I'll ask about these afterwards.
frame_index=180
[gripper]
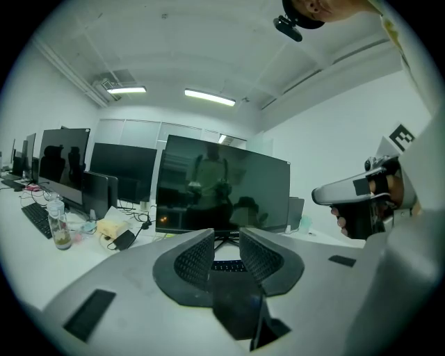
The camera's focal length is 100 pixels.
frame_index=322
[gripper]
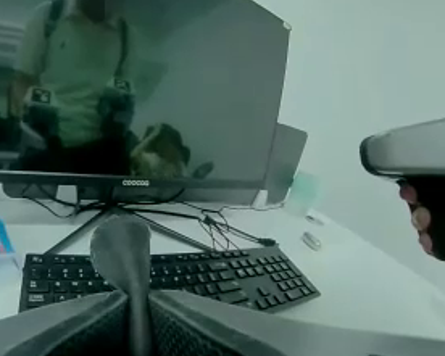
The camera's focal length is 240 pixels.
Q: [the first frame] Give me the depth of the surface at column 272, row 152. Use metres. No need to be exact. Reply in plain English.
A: Roughly 2.4 meters.
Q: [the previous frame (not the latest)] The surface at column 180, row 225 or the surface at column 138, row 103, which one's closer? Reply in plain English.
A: The surface at column 180, row 225 is in front.
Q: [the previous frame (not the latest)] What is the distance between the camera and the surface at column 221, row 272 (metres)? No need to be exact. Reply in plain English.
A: Somewhere near 0.3 meters.
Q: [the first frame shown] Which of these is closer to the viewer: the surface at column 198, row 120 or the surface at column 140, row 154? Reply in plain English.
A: The surface at column 140, row 154 sits closer.
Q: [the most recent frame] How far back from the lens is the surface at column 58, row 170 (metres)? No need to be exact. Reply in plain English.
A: About 0.3 meters from the camera.
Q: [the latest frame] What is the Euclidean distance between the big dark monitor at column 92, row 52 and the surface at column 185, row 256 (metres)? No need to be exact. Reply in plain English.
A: 0.3 meters or so.
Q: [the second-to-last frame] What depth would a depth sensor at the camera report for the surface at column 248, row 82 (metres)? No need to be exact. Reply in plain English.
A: About 2.0 meters.
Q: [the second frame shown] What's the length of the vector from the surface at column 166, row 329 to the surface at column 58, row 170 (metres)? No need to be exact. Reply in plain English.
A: 0.3 meters or so.
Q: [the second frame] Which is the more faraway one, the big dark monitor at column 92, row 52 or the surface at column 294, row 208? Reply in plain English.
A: Looks like the surface at column 294, row 208.
